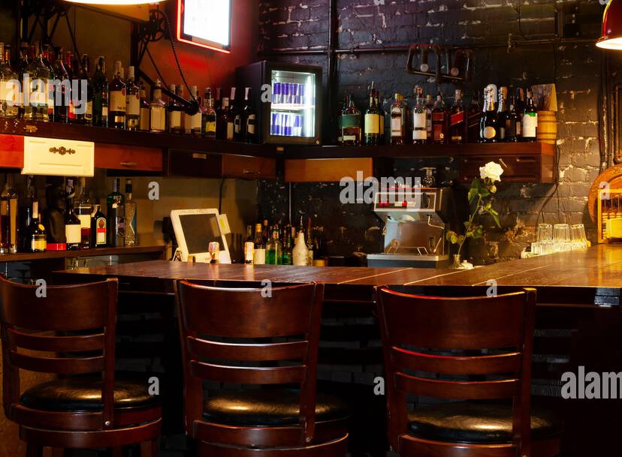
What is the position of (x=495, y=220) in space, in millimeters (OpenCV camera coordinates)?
(1294, -58, 6405)

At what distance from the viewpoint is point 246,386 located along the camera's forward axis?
3.25 m

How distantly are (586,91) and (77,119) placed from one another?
3361 mm

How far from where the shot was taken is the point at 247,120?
655cm

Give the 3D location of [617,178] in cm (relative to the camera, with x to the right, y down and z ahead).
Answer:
(202, -33, 595)

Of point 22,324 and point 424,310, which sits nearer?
point 424,310

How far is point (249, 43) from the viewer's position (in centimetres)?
718

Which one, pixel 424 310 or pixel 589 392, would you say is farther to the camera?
pixel 589 392

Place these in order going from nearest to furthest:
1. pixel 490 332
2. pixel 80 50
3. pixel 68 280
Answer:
pixel 490 332, pixel 68 280, pixel 80 50

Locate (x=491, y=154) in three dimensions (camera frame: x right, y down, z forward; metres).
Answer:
(1.21, -0.49, 6.12)

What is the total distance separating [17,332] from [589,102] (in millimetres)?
4460

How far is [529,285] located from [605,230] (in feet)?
11.1

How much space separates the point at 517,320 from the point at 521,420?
26cm

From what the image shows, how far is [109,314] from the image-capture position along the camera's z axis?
9.01 feet

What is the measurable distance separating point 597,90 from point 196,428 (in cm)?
444

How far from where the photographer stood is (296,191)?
7.17 meters

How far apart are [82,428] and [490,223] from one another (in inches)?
166

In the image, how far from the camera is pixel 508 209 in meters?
6.41

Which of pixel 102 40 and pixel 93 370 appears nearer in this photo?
pixel 93 370

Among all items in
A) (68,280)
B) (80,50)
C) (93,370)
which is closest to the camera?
(93,370)

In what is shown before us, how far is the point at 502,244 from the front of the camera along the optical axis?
21.2ft

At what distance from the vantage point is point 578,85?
20.3ft

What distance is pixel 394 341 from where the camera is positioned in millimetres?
2456
